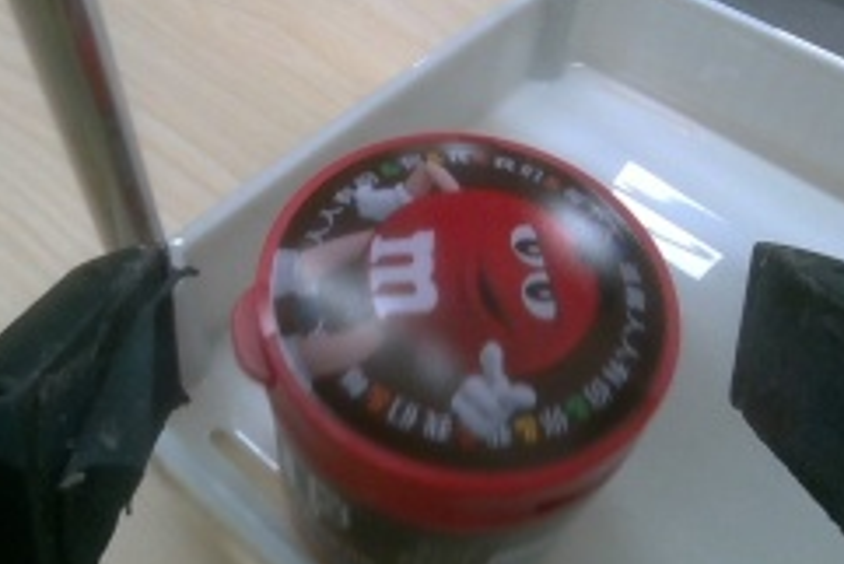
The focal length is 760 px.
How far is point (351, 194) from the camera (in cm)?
12.6
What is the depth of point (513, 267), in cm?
11.6
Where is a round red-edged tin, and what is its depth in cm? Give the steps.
Location: (457, 310)
Edges: (277, 222), (597, 483)
Apparent size = √((597 − 277)² + (483 − 222)²) = 413 px
Actual size ≈ 6.1 cm
Depth = focal length × actual size / apparent size = 760 × 6.1 / 413 = 11.2 cm
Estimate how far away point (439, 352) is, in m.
0.107
